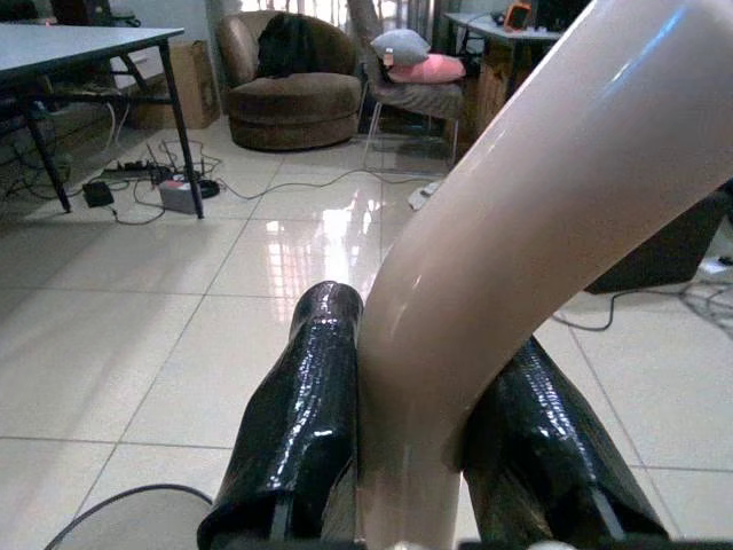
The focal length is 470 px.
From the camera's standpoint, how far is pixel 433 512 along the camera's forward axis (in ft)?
0.279

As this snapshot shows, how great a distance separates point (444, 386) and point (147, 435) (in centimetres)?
99.7

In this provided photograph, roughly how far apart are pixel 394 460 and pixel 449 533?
39mm

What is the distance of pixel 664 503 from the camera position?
79.9 cm

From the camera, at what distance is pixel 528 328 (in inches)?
2.49

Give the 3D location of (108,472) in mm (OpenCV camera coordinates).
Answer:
(-474, 366, 844)

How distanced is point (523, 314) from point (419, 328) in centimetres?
1.4

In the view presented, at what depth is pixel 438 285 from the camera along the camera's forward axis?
0.060 m

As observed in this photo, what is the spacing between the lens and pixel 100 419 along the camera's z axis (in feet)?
3.074

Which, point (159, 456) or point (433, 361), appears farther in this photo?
point (159, 456)

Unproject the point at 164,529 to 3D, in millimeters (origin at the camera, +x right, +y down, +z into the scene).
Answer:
(-256, 324, 582)

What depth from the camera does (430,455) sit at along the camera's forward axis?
7.3 cm

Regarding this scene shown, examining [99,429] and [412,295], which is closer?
[412,295]

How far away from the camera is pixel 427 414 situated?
2.66 inches

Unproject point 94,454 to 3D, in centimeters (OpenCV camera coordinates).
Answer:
(-51.6, 34.4, 87.4)

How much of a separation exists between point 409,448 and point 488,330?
0.025 m

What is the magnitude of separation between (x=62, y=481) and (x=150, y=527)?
15.07 inches

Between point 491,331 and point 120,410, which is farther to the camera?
point 120,410

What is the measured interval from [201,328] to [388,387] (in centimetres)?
118.3

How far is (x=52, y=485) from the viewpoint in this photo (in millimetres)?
827

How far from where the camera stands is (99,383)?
1.015 metres
